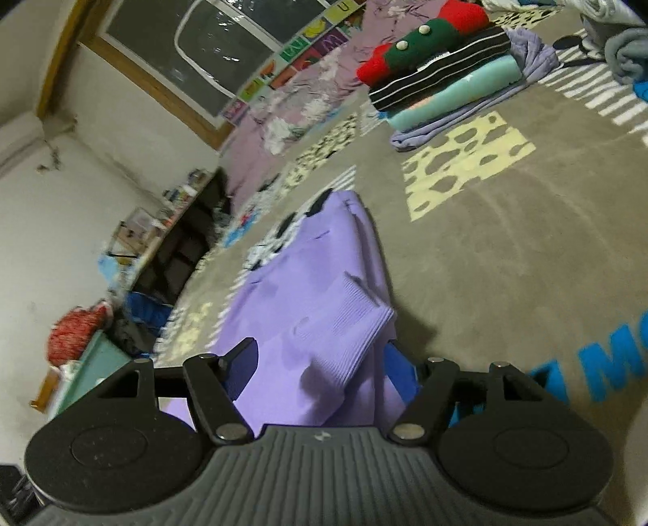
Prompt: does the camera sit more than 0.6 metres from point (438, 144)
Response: No.

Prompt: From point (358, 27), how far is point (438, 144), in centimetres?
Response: 143.1 centimetres.

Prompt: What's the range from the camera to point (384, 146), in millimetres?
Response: 450 millimetres.

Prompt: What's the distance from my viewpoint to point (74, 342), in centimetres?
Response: 98.2 centimetres.

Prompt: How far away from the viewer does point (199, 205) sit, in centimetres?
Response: 211.0 centimetres.

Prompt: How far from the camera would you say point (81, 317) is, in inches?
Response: 42.5 inches.

